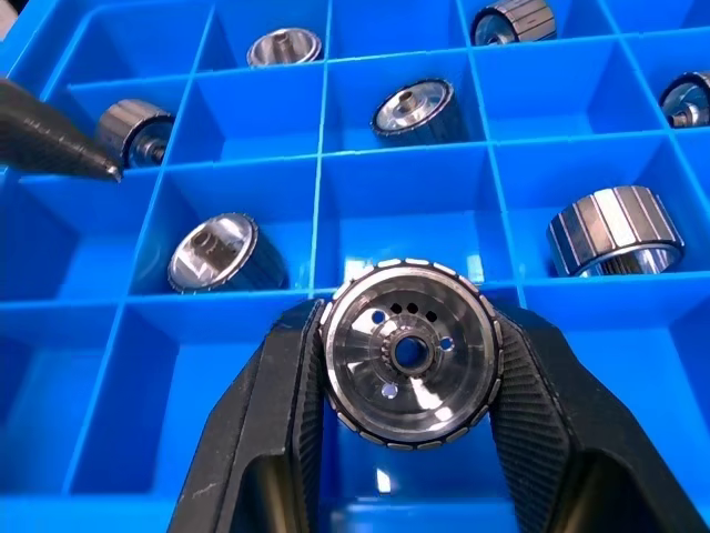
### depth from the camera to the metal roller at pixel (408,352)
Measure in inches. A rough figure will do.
3 in

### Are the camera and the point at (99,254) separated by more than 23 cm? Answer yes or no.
No

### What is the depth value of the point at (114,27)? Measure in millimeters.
184 mm

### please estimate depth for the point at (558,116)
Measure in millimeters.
170 mm

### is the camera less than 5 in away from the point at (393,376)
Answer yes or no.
Yes

